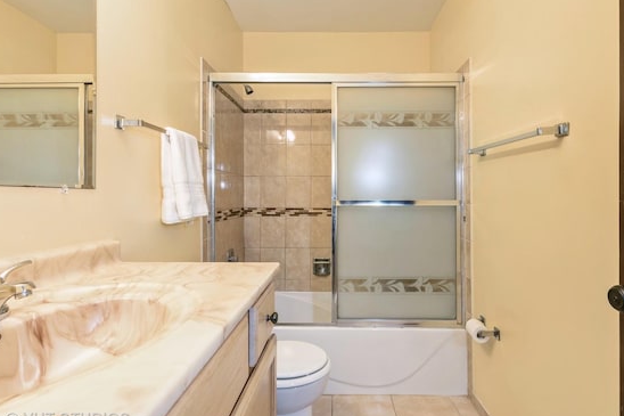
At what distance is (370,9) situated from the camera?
2.35 meters

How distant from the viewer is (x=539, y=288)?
1.17m

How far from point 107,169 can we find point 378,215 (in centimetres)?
140

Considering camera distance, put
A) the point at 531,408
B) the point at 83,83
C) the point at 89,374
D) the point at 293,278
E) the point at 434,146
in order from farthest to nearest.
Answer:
the point at 293,278 > the point at 434,146 > the point at 531,408 > the point at 83,83 > the point at 89,374

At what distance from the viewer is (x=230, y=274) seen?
95 cm

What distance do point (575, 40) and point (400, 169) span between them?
3.60 ft

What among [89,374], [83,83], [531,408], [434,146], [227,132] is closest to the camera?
[89,374]

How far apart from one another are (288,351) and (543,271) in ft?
3.53

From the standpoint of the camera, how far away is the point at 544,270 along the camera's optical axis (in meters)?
1.13

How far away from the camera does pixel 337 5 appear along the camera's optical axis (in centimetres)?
231

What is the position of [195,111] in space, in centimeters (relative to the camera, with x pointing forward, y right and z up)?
(193, -66, 55)

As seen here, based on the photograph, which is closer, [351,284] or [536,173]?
[536,173]

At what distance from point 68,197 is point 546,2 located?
165cm

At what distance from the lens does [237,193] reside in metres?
2.78

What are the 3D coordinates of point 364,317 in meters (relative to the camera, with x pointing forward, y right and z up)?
(2.04, 0.33, -0.67)

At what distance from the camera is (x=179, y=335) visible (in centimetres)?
54

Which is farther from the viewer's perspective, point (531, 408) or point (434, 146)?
point (434, 146)

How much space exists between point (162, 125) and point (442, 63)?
188 cm

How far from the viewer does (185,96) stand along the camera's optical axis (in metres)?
1.77

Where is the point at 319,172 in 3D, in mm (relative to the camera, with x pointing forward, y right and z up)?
(2926, 72, 313)

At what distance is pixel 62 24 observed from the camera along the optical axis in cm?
96

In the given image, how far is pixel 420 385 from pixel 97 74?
2105mm

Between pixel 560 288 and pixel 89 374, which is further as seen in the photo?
pixel 560 288
